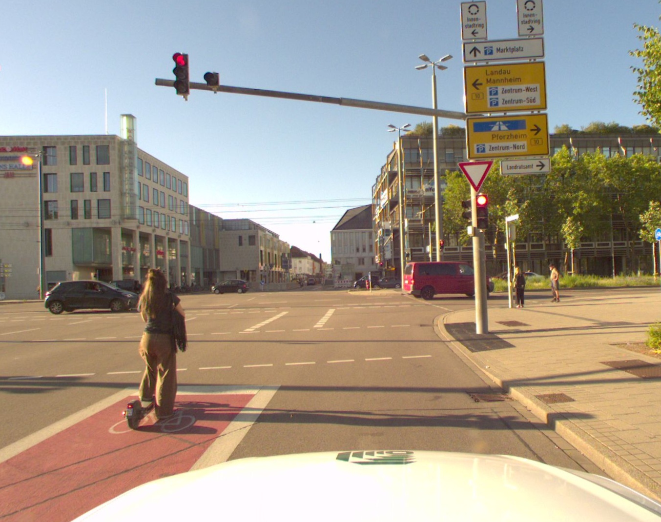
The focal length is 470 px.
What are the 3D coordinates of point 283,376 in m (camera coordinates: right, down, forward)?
(-0.65, 1.72, 7.15)

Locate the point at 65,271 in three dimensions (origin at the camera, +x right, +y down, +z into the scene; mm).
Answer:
(-33688, 1512, 64096)

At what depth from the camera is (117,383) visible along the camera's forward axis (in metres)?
7.01

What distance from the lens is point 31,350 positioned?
1062 centimetres

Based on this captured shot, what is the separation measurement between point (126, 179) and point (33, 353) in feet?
196

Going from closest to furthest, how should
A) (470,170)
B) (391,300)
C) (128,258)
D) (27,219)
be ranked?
(470,170) → (391,300) → (27,219) → (128,258)

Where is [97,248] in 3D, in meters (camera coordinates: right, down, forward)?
(-30.43, -1.57, 65.80)

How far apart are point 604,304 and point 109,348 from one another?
54.2 ft

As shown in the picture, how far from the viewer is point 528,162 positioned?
35.3 feet

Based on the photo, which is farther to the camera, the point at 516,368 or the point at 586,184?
the point at 586,184

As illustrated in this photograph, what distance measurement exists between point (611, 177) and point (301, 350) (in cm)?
5582

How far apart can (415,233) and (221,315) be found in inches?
1983

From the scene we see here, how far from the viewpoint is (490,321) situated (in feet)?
43.8

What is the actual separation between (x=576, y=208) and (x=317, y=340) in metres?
52.6

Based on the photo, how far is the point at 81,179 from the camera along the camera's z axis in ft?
212

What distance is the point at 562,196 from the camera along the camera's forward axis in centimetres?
5986

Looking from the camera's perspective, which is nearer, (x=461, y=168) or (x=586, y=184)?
(x=461, y=168)

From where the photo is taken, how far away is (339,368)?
765cm

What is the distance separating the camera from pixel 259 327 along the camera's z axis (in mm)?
13920

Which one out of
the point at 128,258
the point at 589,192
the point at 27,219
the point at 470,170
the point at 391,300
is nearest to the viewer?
the point at 470,170

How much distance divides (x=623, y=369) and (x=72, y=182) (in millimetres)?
70444

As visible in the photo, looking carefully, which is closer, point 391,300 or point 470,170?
point 470,170

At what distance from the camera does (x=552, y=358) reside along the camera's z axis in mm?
7375
